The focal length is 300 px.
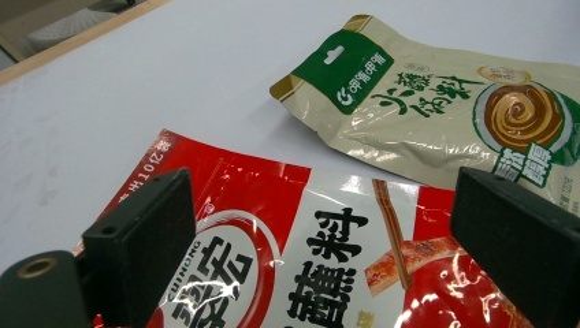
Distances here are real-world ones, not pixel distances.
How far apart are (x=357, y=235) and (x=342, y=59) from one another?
129mm

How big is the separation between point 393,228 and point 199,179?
0.364 feet

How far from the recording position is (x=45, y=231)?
0.177 metres

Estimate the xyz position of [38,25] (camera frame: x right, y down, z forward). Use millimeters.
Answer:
(-893, -493, 1050)

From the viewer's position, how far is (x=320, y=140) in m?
0.187

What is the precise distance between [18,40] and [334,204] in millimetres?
1462

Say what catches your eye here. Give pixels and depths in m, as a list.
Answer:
- red sauce packet (328, 274): 0.130 m

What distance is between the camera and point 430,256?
0.122 metres

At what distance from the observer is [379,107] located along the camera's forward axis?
18.9cm

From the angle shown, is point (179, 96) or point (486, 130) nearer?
point (486, 130)

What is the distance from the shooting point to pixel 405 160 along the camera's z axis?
0.532 feet

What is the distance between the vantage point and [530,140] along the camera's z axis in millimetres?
147

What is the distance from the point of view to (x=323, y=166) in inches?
6.87

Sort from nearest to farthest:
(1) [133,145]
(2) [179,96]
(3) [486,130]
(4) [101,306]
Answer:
(4) [101,306] < (3) [486,130] < (1) [133,145] < (2) [179,96]

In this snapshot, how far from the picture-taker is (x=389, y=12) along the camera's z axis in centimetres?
26.2

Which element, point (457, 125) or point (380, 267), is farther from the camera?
point (457, 125)

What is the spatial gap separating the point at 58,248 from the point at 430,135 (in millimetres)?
220

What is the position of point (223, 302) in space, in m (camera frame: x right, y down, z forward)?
(-0.030, 0.064, 0.136)
